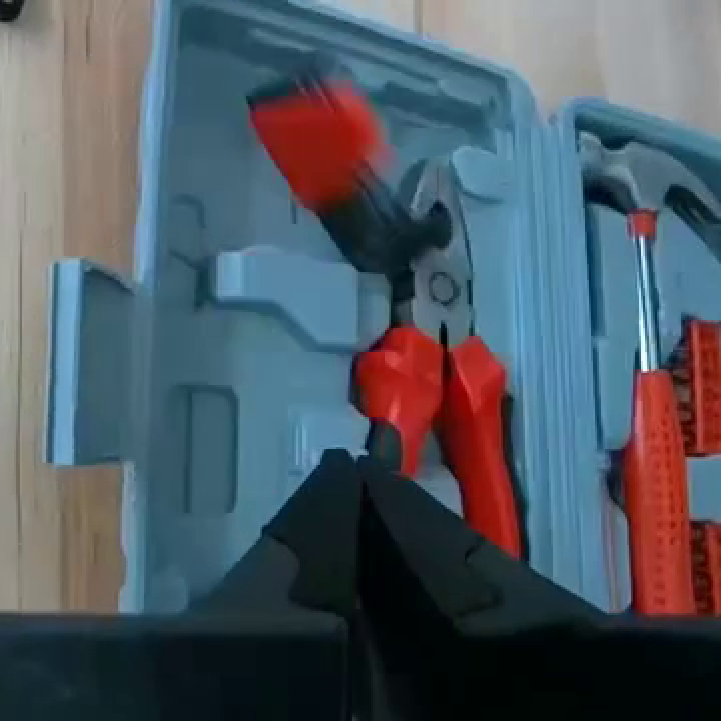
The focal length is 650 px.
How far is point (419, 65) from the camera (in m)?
0.194
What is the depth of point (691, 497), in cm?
22.5
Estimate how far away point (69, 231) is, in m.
0.164
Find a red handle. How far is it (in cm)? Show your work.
Location: (473, 439)
Opposite edges: (442, 452), (504, 446)
Size in pixels = √((504 − 442)² + (452 − 446)²) = 62 px
Physical size ≈ 1.8 cm
Depth = focal length × physical size ÷ size in pixels = 650 × 1.8 ÷ 62 = 18.9 cm
